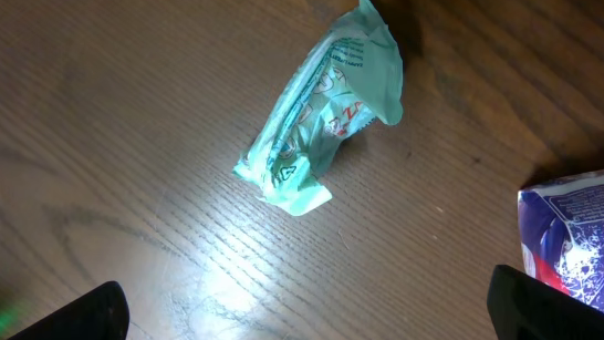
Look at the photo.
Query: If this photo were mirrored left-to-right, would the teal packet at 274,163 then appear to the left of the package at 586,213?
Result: No
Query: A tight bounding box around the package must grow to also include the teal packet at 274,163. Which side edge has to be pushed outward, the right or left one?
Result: Left
